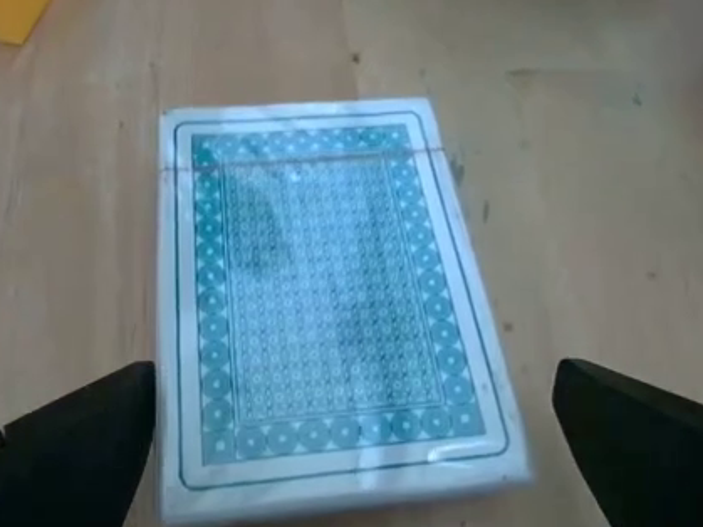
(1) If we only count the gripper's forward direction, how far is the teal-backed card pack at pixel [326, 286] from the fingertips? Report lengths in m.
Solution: 0.007 meters.
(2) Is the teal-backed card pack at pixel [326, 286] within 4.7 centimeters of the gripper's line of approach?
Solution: Yes.
